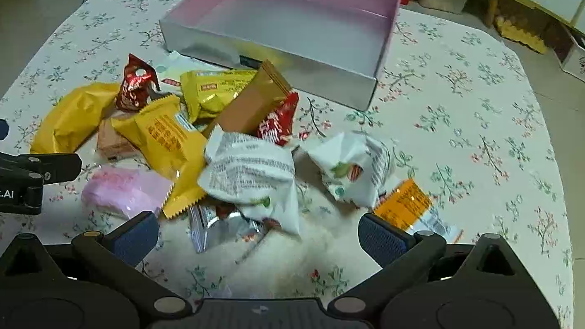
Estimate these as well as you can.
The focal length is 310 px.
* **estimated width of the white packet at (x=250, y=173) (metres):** 0.065
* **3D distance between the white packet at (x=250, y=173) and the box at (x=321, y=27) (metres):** 0.263
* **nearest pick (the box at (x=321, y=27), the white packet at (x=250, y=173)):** white packet
